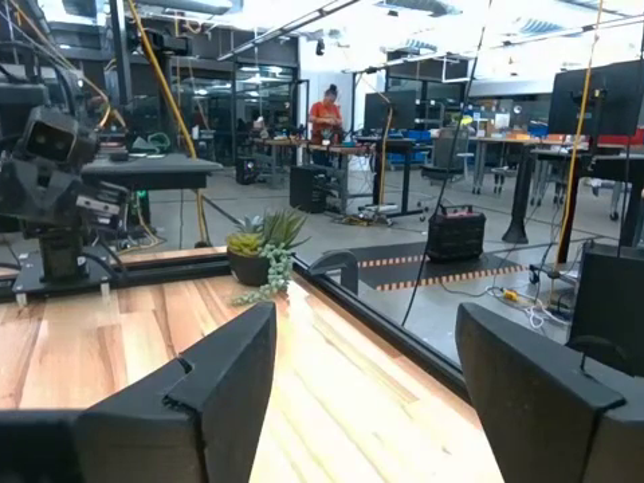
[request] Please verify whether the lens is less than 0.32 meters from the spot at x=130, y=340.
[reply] no
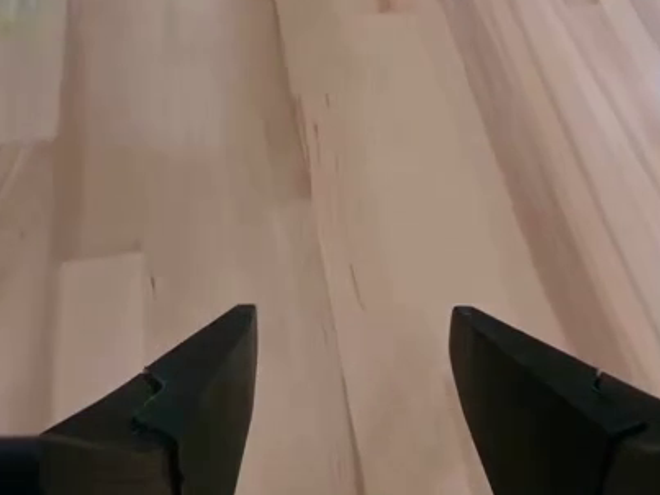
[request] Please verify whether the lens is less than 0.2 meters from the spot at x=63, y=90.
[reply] no
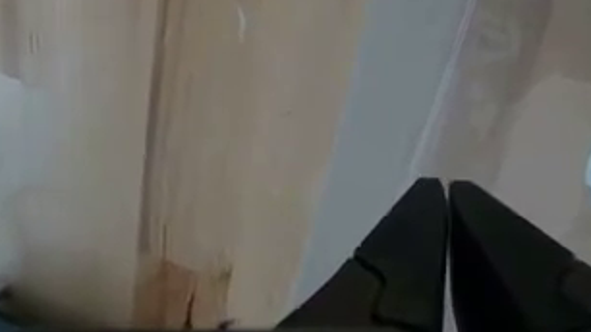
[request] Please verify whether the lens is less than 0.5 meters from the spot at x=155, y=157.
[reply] yes
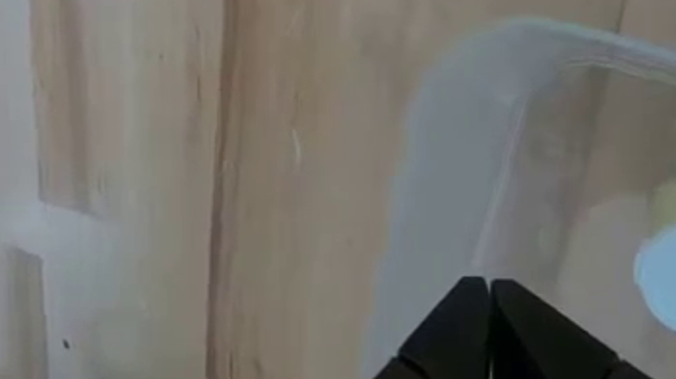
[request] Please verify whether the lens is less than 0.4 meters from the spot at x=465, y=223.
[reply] yes
